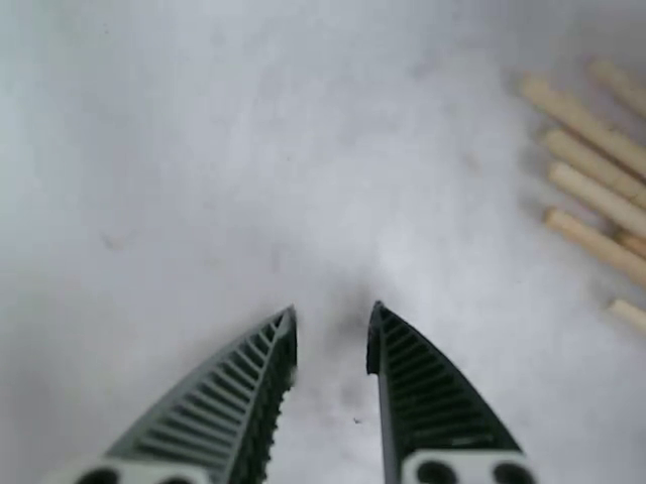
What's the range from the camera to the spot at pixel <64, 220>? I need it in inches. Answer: Roughly 6.1 inches from the viewpoint.
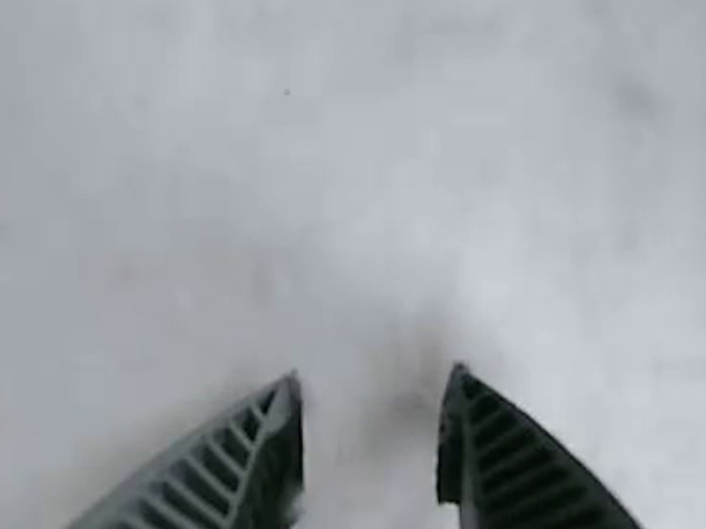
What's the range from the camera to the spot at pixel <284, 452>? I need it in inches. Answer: Roughly 4.6 inches from the viewpoint.
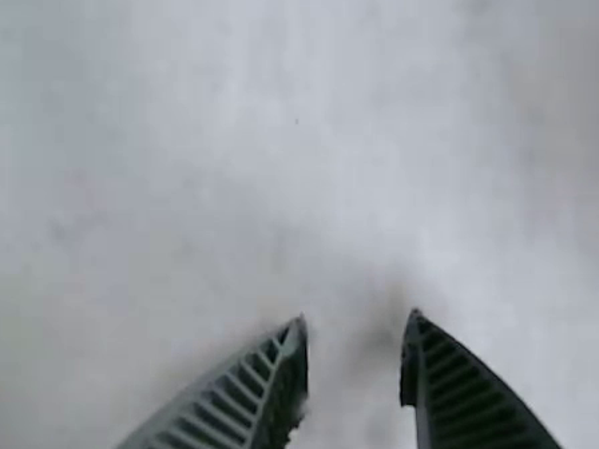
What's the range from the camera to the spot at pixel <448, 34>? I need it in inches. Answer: Roughly 5.1 inches from the viewpoint.
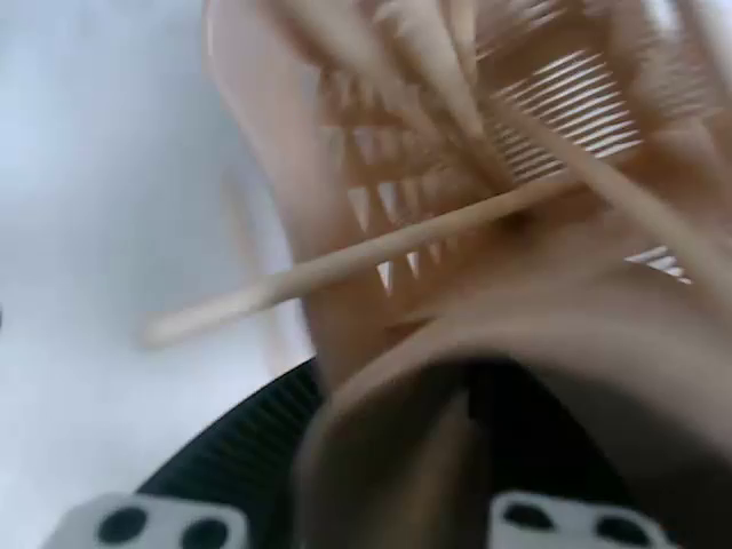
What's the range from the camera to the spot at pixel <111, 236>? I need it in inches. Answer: Roughly 8.2 inches from the viewpoint.
